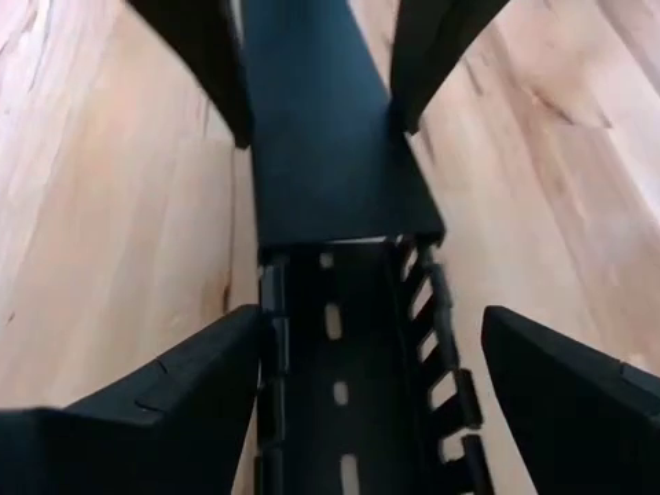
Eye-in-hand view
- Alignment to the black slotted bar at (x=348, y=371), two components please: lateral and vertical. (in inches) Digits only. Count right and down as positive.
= -0.3, 0.9
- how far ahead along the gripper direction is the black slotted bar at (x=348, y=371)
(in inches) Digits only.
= 0.6
